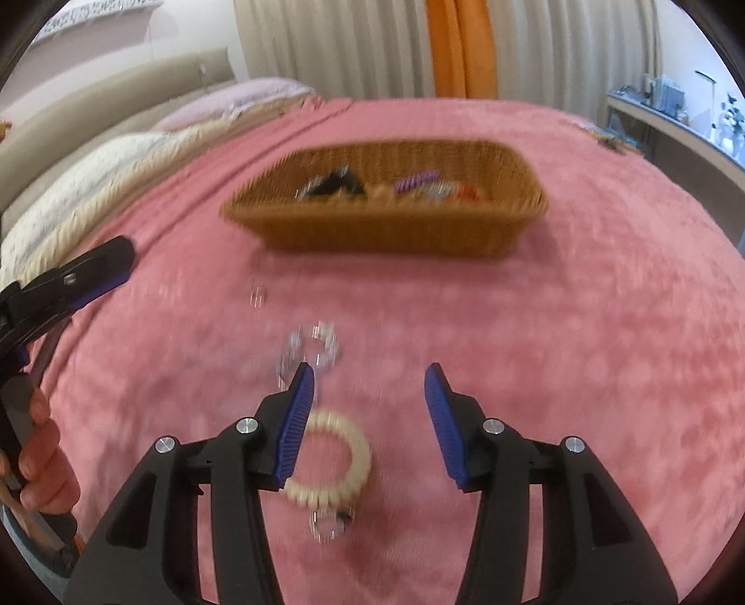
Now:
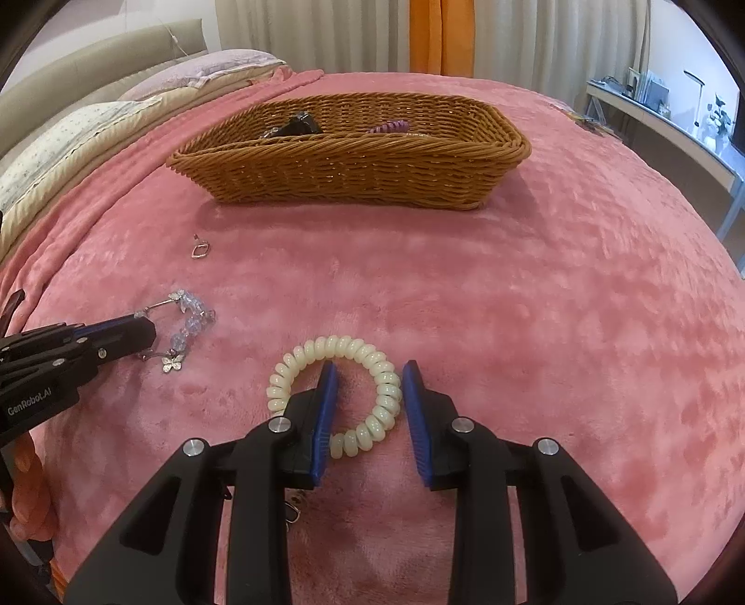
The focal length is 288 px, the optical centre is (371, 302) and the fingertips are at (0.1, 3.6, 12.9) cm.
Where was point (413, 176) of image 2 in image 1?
[446, 233]
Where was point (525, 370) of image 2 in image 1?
[537, 405]
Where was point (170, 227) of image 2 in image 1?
[224, 269]
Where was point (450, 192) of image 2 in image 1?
[479, 244]
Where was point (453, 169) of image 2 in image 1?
[481, 228]
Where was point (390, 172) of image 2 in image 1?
[426, 231]
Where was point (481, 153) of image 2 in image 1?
[505, 217]
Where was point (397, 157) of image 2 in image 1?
[432, 221]
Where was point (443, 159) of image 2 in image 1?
[472, 222]
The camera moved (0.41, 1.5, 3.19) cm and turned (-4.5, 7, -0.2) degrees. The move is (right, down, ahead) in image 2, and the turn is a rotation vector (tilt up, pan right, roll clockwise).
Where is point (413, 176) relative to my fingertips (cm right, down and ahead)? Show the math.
In image 1: (446, 233)
Lens distortion: too large to triangulate
Depth ≈ 17.3 cm
Right of the camera ≈ 2.7 cm
Down from the camera ≈ -8.2 cm
Offset = (right, down, depth) − fingertips = (2.7, -8.2, 17.3) − (0.1, 3.6, 12.9) = (2.6, -11.8, 4.4) cm
Would closing now pinch that exact spot? no
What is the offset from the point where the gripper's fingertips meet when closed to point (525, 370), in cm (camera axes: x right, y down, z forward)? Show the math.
In image 1: (537, 405)
Lens distortion: too large to triangulate
Depth ≈ 11.5 cm
Right of the camera ≈ 7.0 cm
Down from the camera ≈ 3.1 cm
Offset = (right, down, depth) − fingertips = (7.0, 3.1, 11.5) − (0.1, 3.6, 12.9) = (6.9, -0.5, -1.4) cm
Would closing now pinch that exact spot? no
